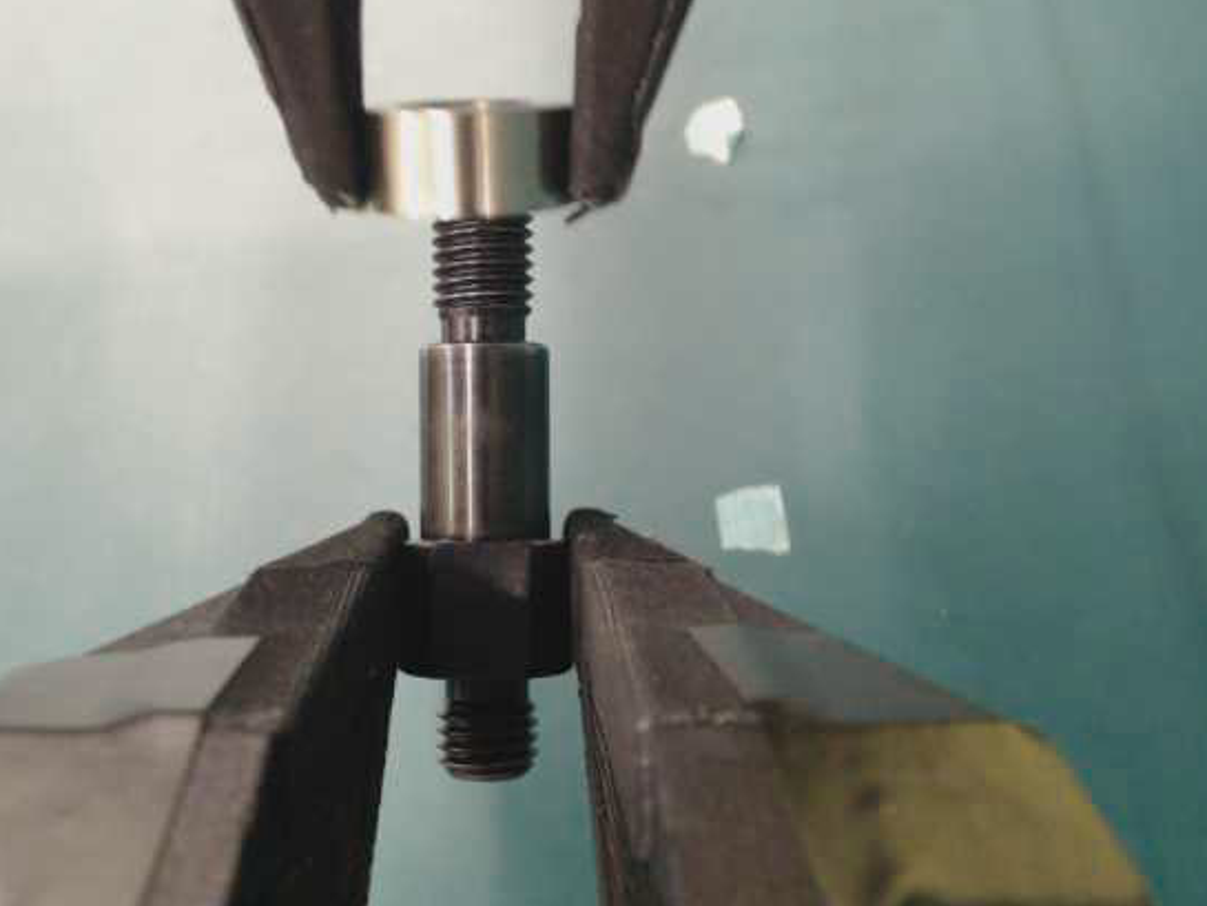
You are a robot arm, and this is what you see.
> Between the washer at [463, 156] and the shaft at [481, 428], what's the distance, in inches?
1.1
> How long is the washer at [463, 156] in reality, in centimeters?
2.1
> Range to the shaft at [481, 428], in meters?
0.157
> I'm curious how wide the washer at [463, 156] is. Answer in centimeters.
1.2
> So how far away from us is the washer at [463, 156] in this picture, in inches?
5.9
